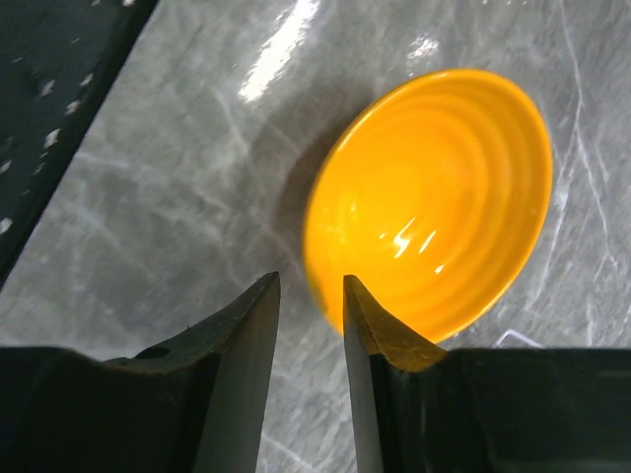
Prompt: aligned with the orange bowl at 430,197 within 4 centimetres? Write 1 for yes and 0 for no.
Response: 0

